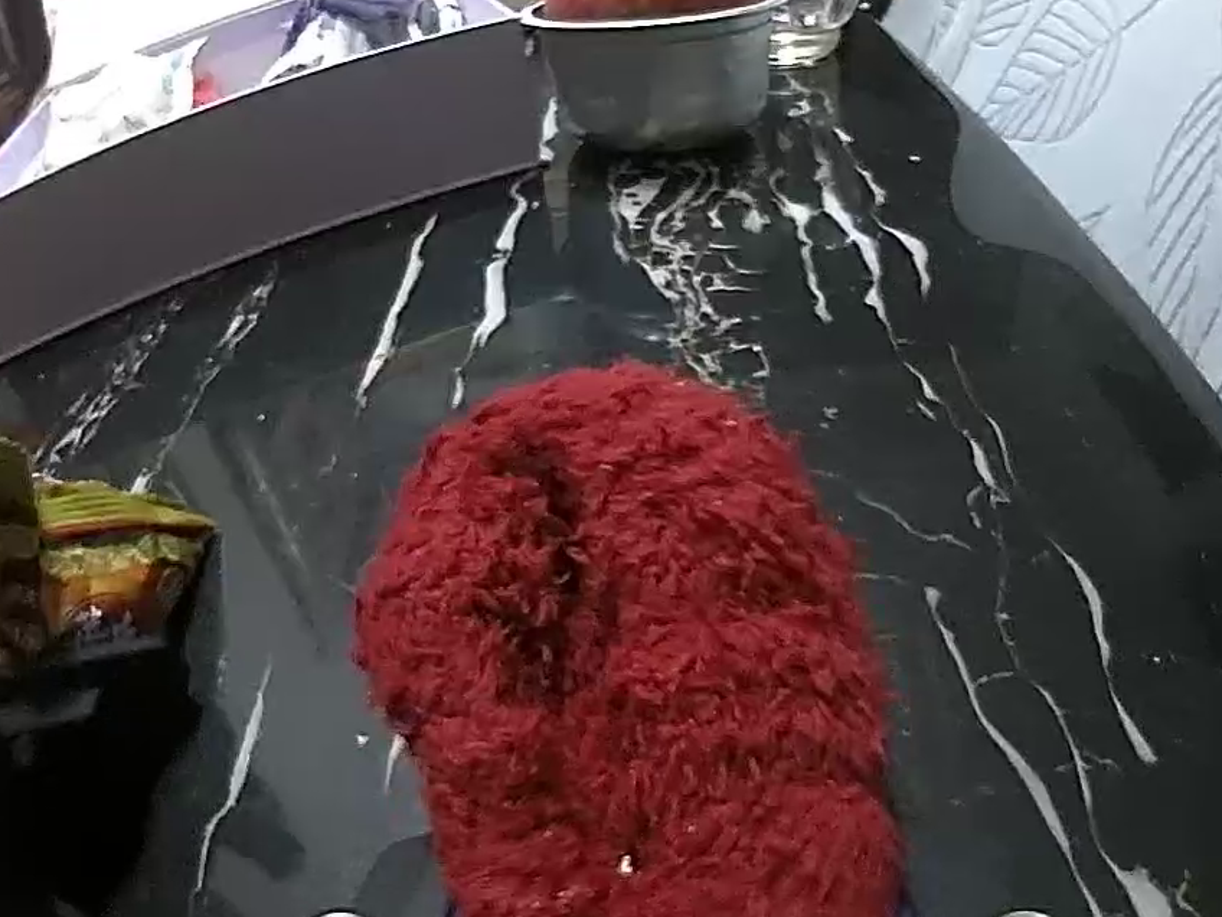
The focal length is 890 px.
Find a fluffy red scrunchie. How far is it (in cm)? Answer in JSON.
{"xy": [616, 646], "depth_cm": 9.9}
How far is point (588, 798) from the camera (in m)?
0.091
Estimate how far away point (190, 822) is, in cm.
12.9
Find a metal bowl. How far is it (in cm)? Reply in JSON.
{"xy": [640, 85], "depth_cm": 26.9}
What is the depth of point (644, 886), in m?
0.084
